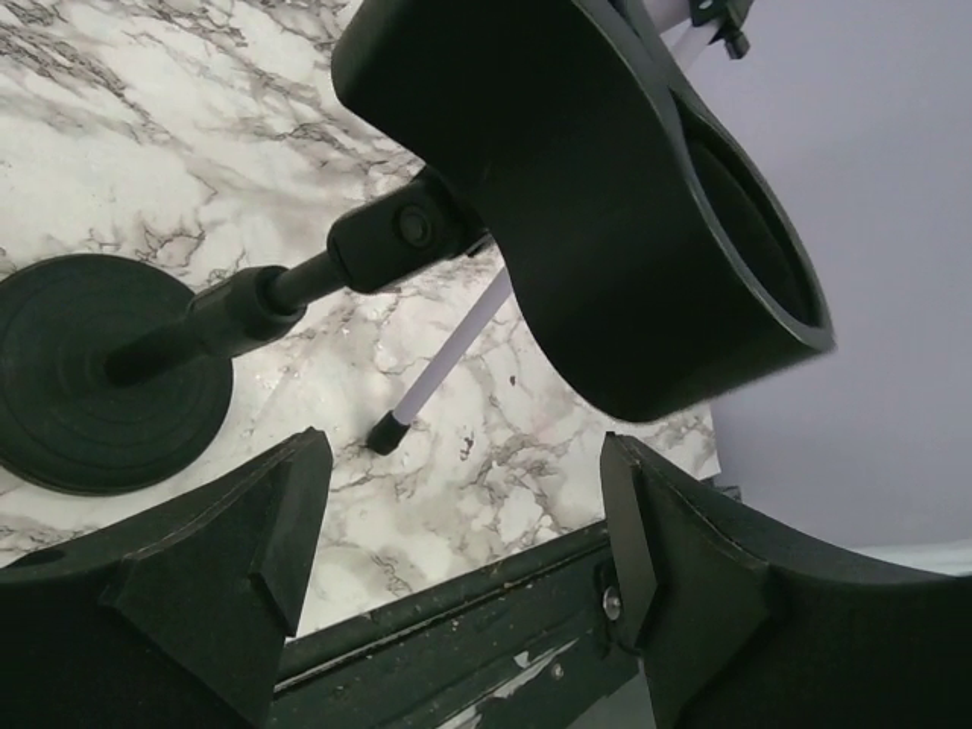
How far should the end effector advance along its axis to be level with the tripod leg at 392,426 in inches? Round it. Return JSON. Answer: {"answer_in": 5}
Identify whether the tripod leg at 392,426 is left or right of the gripper in the image. Return JSON. Answer: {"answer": "left"}
